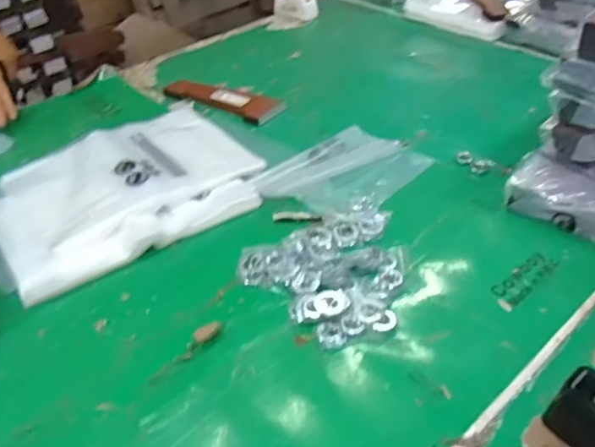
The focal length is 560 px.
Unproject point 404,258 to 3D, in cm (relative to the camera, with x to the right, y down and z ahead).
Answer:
(13.7, 4.5, 71.4)

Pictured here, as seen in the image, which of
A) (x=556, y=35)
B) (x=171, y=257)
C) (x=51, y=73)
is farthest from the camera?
(x=51, y=73)

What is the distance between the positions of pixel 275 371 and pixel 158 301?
0.610 feet

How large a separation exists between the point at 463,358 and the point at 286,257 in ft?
0.819

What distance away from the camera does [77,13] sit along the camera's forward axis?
7.041ft

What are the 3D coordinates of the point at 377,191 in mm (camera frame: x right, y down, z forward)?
(118, -46, 826)

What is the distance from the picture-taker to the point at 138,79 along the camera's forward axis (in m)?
1.142

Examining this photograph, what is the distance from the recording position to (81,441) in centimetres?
55.4

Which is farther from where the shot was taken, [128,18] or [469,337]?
[128,18]

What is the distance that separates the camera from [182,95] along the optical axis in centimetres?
107.6

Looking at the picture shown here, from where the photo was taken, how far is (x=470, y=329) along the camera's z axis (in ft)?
2.076

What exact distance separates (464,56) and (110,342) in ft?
2.871

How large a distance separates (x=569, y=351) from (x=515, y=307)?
0.074 metres

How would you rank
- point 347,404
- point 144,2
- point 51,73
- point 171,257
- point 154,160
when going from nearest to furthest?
point 347,404, point 171,257, point 154,160, point 51,73, point 144,2

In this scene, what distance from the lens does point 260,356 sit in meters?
0.621

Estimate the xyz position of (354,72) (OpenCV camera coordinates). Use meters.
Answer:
(0.116, -0.305, 1.153)

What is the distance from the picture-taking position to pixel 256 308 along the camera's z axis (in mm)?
672

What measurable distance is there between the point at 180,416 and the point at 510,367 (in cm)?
34.7

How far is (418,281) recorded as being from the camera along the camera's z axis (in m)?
0.690

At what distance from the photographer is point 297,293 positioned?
678 millimetres

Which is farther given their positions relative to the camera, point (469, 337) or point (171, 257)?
point (171, 257)

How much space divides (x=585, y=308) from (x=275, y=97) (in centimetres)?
66.5

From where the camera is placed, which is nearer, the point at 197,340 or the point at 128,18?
the point at 197,340
